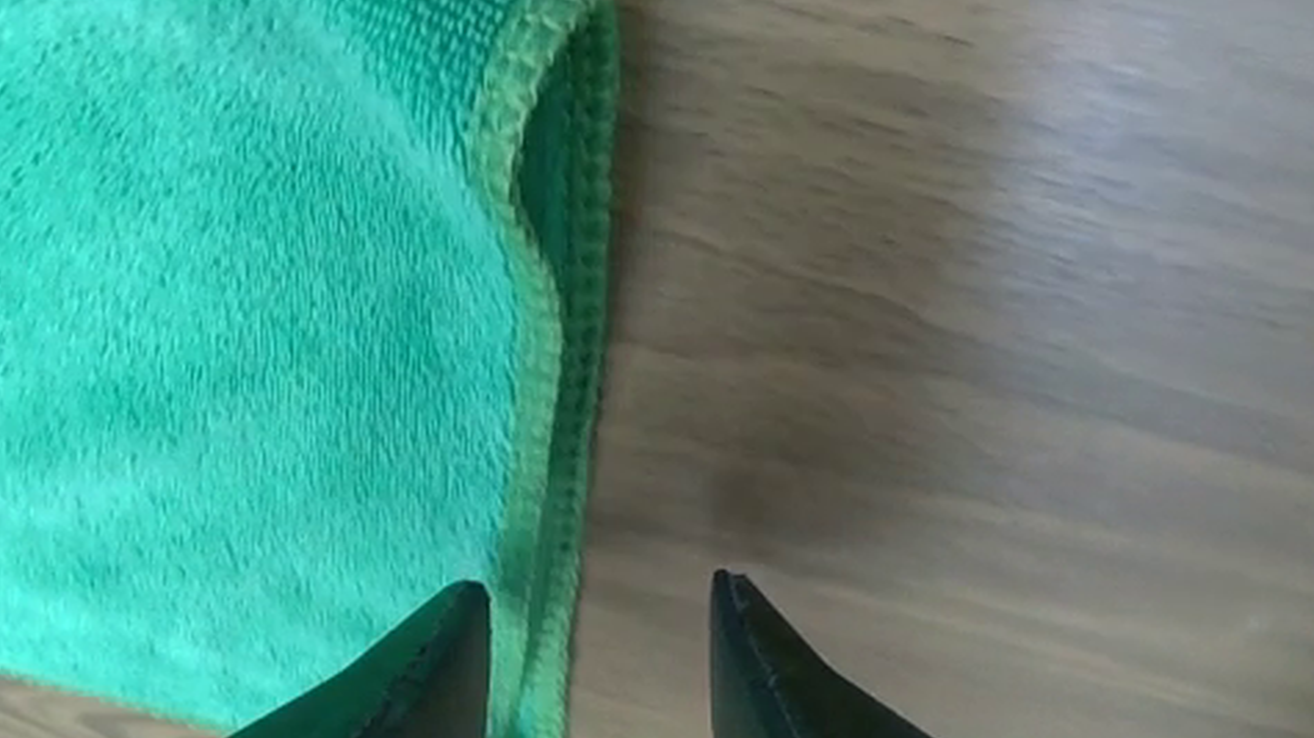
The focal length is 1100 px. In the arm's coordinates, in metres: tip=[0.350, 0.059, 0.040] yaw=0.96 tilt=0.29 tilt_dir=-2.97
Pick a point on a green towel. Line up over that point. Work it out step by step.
Green towel: at (178, 150)
Where the gripper would land: (616, 547)
Gap right in the image ≈ -0.047 m
Gap up in the image ≈ 0.060 m
Image right, in the arm's axes = (cos(yaw), sin(yaw)) = (cos(0.96), sin(0.96)) = (0.574, 0.819)
Image up, in the arm's axes = (-sin(yaw), cos(yaw)) = (-0.819, 0.574)
Move = gap right · image right + gap up · image up = -0.047 · (0.574, 0.819) + 0.060 · (-0.819, 0.574) = (-0.076, -0.004) m
Target = tip + move = (0.350, 0.059) + (-0.076, -0.004) = (0.274, 0.055) m
Distance to move = √((-0.076)² + (-0.004)²) = 0.076 m
Lined up already (within 0.02 m)? 0.076 ≥ 0.02, so no
